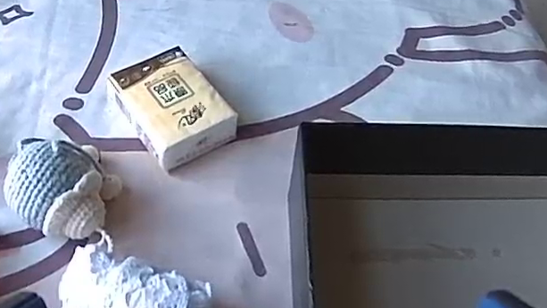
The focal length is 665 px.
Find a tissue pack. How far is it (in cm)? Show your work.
Location: (172, 105)
Opposite edges: (137, 131), (210, 80)
Size in pixels = √((210 − 137)² + (131 − 80)²) = 89 px
Actual size ≈ 5.8 cm
Distance = focal length × actual size / size in pixels = 665 × 5.8 / 89 = 43.3 cm
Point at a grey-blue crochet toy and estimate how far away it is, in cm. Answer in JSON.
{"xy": [56, 186], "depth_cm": 34.7}
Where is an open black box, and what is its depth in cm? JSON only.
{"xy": [470, 153], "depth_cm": 37.4}
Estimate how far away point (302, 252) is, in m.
0.327
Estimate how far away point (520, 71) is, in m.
0.489
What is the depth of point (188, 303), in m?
0.315
